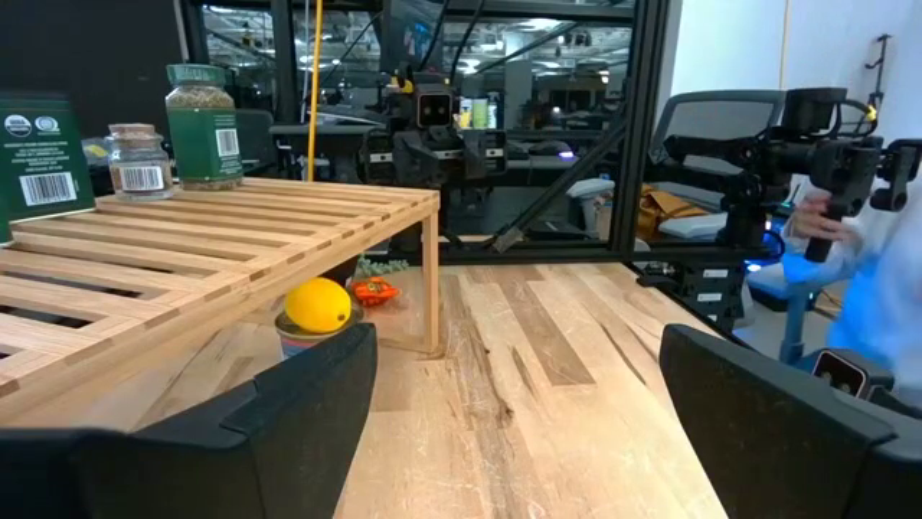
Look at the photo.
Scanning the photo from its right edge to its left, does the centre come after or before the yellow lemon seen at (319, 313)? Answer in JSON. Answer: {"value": "before"}
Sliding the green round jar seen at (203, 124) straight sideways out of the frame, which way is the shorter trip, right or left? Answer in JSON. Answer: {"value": "left"}
